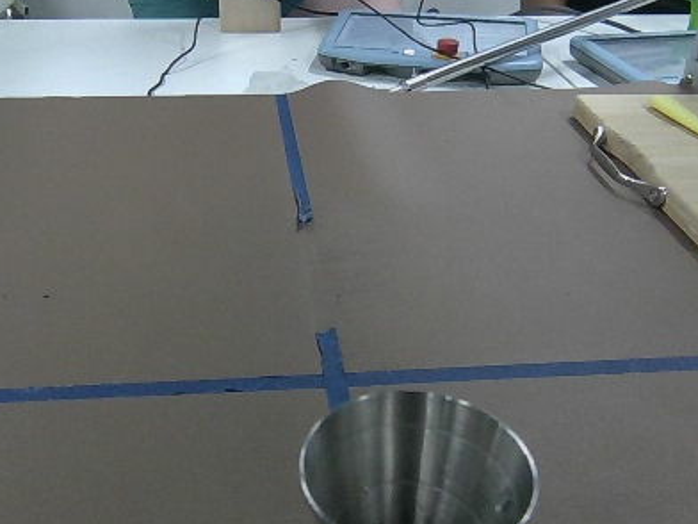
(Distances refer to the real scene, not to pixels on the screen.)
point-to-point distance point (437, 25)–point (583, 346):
33 inches.
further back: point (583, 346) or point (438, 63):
Point (438, 63).
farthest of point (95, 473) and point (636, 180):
Point (636, 180).
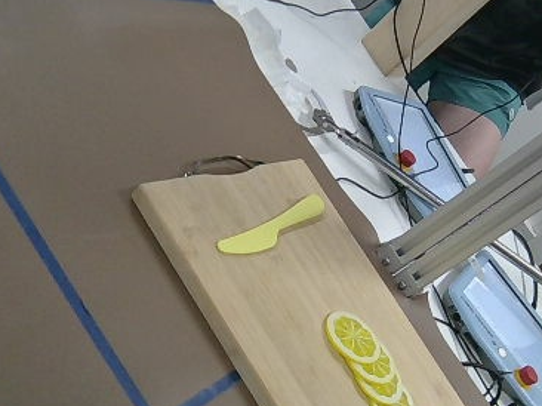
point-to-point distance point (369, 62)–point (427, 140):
9 inches.
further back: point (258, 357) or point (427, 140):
Point (427, 140).
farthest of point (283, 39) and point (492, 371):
Point (283, 39).
